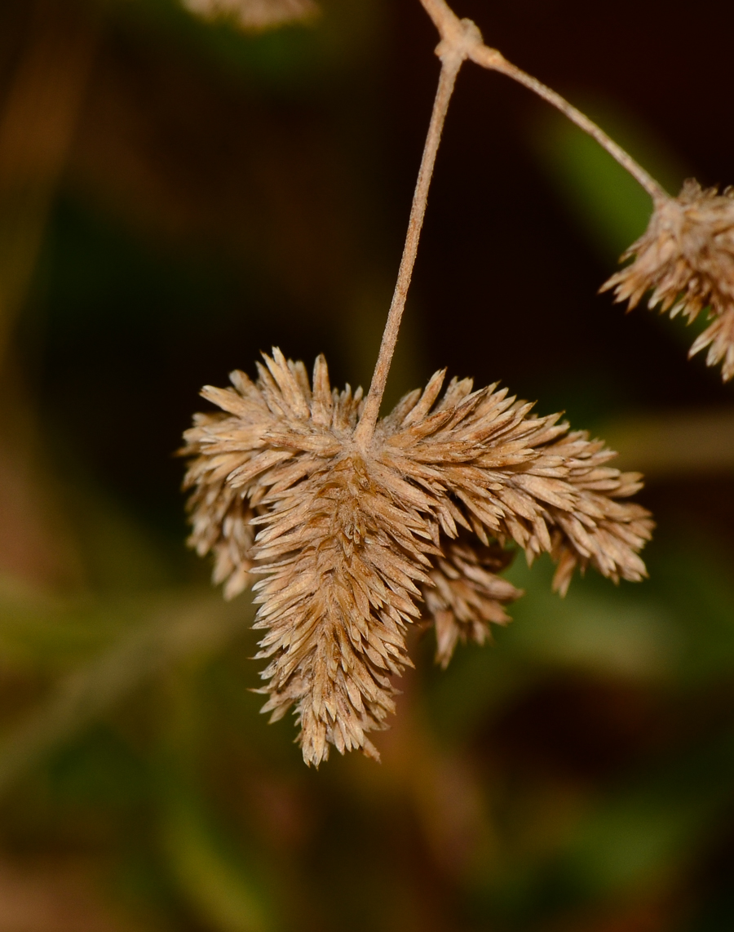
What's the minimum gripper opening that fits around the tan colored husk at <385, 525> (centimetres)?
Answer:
1.9 centimeters
